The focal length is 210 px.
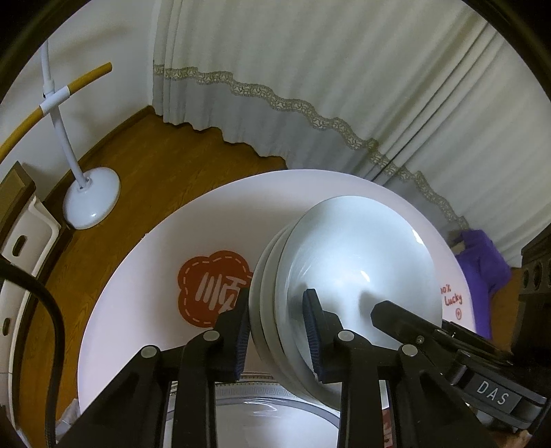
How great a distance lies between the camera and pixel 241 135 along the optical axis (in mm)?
1208

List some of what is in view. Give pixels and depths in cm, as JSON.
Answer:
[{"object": "round white table", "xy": [155, 276], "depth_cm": 17.3}]

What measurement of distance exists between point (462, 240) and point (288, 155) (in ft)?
4.254

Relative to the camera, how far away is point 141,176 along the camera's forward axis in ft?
3.410

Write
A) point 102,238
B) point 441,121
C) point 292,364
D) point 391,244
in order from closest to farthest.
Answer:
1. point 292,364
2. point 391,244
3. point 441,121
4. point 102,238

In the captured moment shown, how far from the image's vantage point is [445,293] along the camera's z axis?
11.35 inches

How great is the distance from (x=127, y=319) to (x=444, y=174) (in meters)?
1.317

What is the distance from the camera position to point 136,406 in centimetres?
4.3

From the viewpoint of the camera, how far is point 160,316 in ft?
0.524

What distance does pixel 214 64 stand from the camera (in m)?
0.835

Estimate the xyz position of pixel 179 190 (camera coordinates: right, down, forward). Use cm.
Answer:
(-51.6, -27.7, 108.2)

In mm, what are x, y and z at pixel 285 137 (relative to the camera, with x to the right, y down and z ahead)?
(51, -574, 1127)

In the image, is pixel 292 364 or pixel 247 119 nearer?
pixel 292 364

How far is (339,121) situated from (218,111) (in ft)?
2.264

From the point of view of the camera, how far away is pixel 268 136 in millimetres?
1154

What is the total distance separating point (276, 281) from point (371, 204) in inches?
3.44

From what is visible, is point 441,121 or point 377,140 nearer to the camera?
point 441,121

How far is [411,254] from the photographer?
0.527 ft
